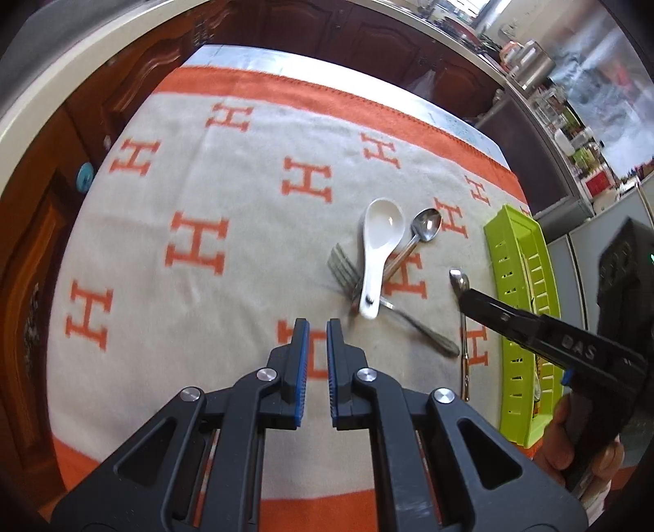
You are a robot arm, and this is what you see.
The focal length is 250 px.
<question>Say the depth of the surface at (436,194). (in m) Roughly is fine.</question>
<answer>0.27m from the camera.</answer>
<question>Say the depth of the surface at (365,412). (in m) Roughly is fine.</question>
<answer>0.06m from the camera.</answer>
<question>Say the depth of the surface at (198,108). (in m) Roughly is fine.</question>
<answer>0.22m from the camera.</answer>
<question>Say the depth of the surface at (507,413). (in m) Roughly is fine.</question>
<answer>0.18m from the camera.</answer>
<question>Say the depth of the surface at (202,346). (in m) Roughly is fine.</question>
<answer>0.15m from the camera.</answer>
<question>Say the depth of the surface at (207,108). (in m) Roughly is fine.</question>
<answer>0.22m from the camera.</answer>
